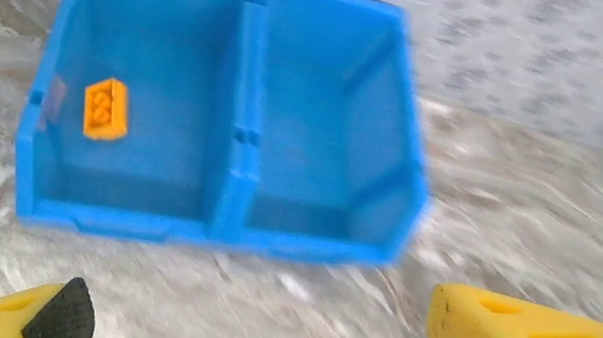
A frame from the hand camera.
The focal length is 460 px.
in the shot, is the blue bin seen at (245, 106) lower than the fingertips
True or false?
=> False
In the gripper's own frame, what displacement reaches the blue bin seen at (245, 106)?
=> Left: 0.6 cm; down: 5.8 cm; forward: 25.7 cm
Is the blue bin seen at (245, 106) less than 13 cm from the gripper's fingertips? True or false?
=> False
